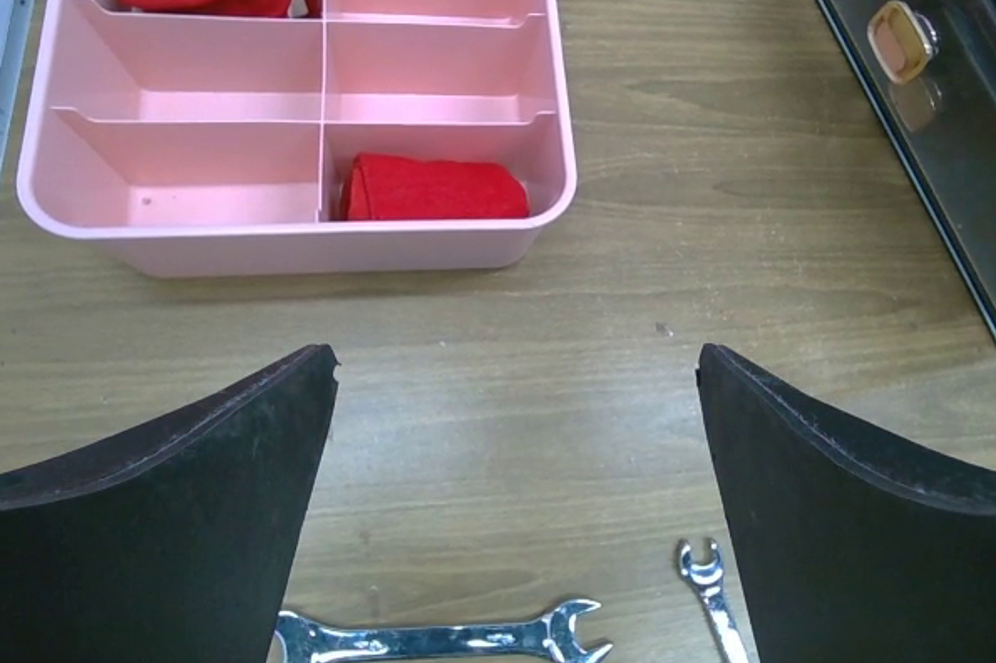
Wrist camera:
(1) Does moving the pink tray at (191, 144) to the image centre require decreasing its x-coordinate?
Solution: no
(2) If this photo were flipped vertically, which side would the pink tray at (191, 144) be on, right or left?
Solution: left
